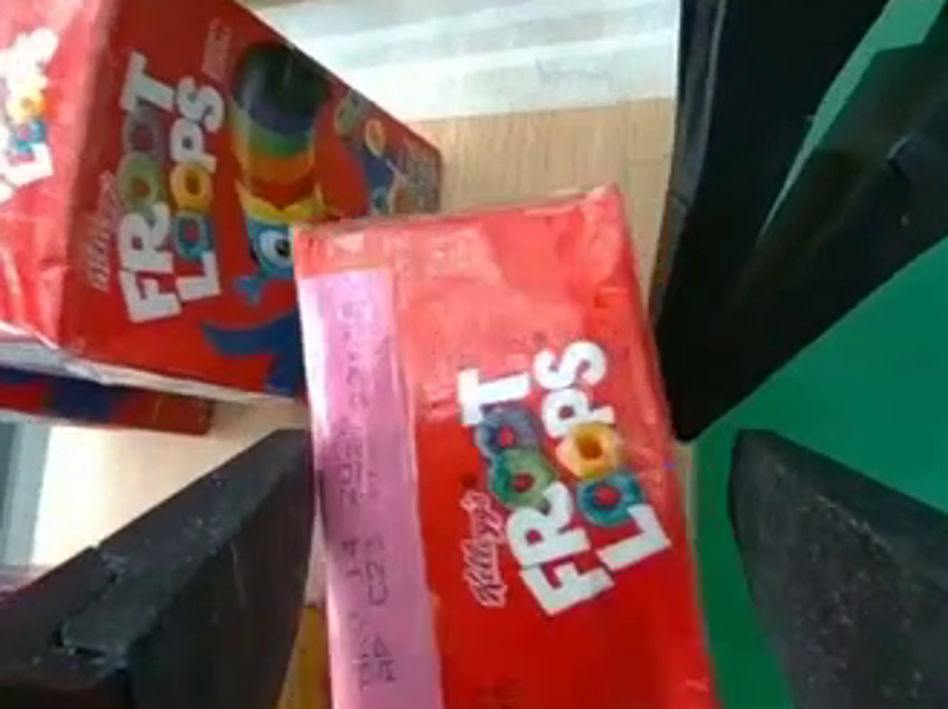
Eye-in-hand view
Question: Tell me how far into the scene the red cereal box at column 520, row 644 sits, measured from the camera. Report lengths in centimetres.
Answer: About 10 centimeters

